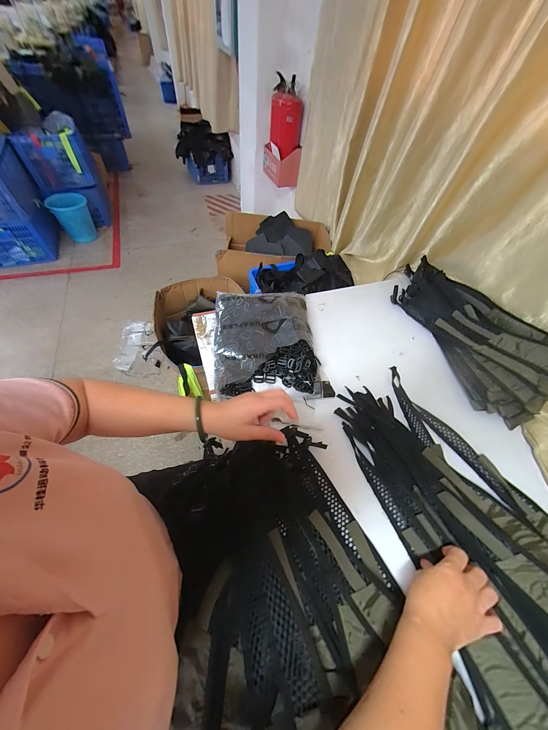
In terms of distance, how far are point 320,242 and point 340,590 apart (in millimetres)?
1488

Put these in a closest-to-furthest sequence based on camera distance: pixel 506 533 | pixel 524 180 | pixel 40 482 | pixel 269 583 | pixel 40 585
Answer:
pixel 40 585
pixel 40 482
pixel 269 583
pixel 506 533
pixel 524 180

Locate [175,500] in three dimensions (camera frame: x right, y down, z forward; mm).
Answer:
(-173, 239, 421)

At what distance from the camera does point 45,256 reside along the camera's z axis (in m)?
1.678

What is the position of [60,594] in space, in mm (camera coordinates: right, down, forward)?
(-148, 159, 166)

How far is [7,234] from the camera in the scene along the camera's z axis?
151.8 centimetres

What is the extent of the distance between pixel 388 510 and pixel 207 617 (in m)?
0.342

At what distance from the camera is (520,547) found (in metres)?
0.400

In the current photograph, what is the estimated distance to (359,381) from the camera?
0.617 metres

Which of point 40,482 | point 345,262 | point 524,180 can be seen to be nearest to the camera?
point 40,482

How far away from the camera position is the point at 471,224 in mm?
736

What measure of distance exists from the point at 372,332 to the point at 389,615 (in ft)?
1.996

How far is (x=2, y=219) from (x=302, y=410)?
2162 millimetres

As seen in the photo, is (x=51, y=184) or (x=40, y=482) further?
(x=51, y=184)

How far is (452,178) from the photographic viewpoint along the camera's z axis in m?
0.683

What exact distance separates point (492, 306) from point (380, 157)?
0.732m

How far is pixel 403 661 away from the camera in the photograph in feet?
0.875

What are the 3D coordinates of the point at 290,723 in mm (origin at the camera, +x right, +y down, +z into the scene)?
(19, 417, 279)

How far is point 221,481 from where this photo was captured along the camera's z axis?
43.3 centimetres

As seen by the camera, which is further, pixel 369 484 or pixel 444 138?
pixel 444 138

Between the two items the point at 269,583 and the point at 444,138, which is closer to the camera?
the point at 269,583

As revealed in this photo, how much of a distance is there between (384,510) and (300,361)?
35.3 centimetres

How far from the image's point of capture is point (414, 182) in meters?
0.838
